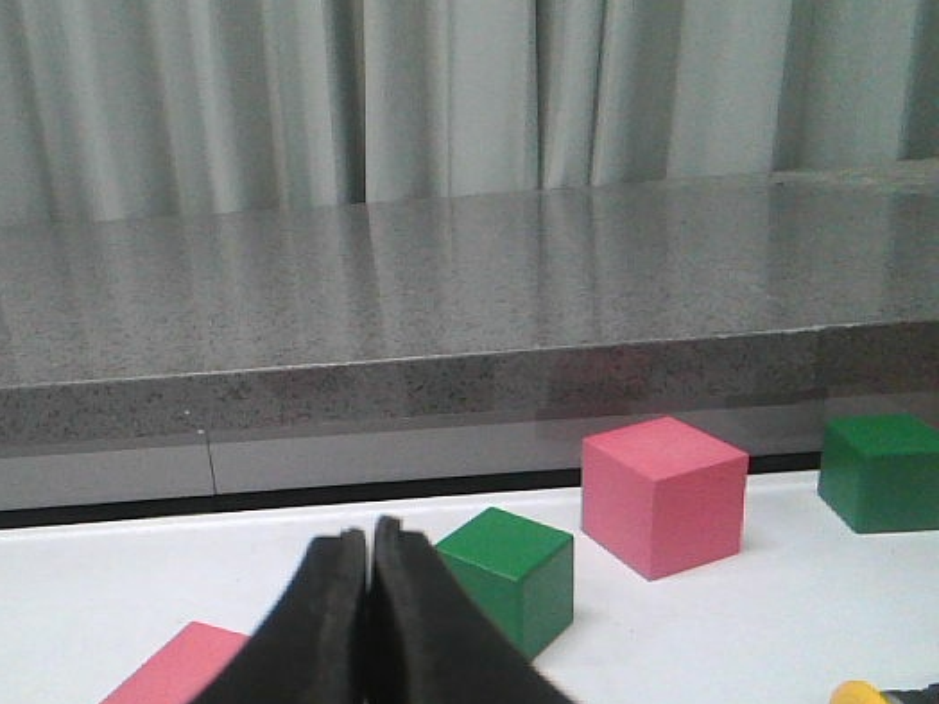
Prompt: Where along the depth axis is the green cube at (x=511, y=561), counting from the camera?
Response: Approximately 39.7 centimeters

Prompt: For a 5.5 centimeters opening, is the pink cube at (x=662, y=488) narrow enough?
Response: Nope

